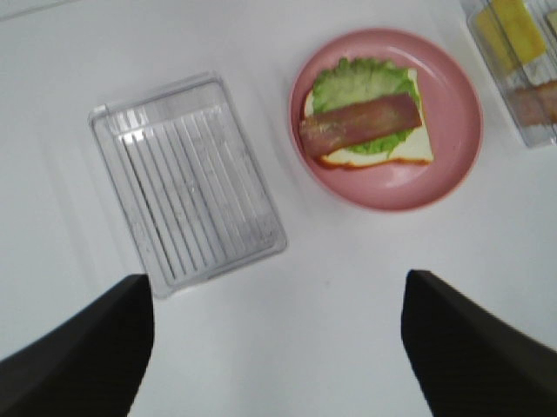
Prompt: depth of point (276, 57)
I need it in centimeters. Roughly is fine. Spell it out.
Response: forty-nine centimetres

Prompt: How far from the camera would you say the plate at (452, 140) is (centimeters)? Roughly is fine. Spell it out.
Response: forty-eight centimetres

Prompt: Depth estimate for point (17, 58), please. I need it in centimeters. Roughly is fine. Spell it out.
Response: forty-six centimetres

